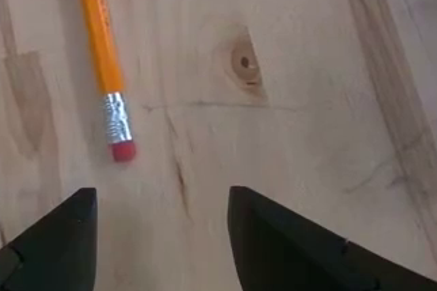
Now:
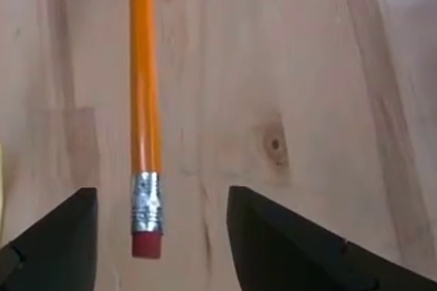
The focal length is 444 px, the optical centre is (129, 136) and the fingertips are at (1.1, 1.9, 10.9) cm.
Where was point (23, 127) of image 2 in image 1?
out of view
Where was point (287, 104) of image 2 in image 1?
[253, 16]
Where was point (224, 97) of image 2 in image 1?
[181, 18]
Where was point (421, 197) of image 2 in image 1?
[417, 99]
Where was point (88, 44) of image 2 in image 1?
out of view
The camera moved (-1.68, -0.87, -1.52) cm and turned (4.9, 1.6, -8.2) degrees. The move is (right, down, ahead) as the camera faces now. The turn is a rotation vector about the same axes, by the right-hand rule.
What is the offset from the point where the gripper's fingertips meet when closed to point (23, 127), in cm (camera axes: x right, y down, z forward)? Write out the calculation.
Same point in image 1: out of view, so can't triangulate
Depth by eye ≈ 15.5 cm
Right of the camera = (x − centre x) × depth ÷ focal length = (23 − 129) × 15.5 ÷ 444 = -3.7 cm
Down from the camera = (y − centre y) × depth ÷ focal length = (127 − 136) × 15.5 ÷ 444 = -0.3 cm
Offset = (right, down, depth) − fingertips = (-3.7, -0.3, 15.5) − (1.1, 1.9, 10.9) = (-4.8, -2.2, 4.6) cm
Would the fingertips close on that exact spot? no
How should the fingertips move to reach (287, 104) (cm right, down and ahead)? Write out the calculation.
Same point in image 1: (253, 16)
Lens distortion: small
Without the rotation = (253, 16) rotated by (-4.9, -1.6, 8.2) degrees = (250, 74)
Shift in x = 250 − 287 = -37 px
Pixels from centre = 250 − 129 = 121 px
Depth = (focal length × move right − pixels from centre × move ahead) ÷ shift = (444 × (-1.68) − 121 × (-1.52)) ÷ (-37) = (-745.92 − (-183.92)) ÷ (-37) = -562 ÷ (-37) = 15.2 cm
Right of the camera = (x − centre x) × depth ÷ focal length = (287 − 129) × 15.2 ÷ 444 = 5.4 cm
Down from the camera = (y − centre y) × depth ÷ focal length = (104 − 136) × 15.2 ÷ 444 = -1.1 cm
Offset = (right, down, depth) − fingertips = (5.4, -1.1, 15.2) − (1.1, 1.9, 10.9) = (4.3, -3.0, 4.3) cm
Would the fingertips close on that exact spot? no
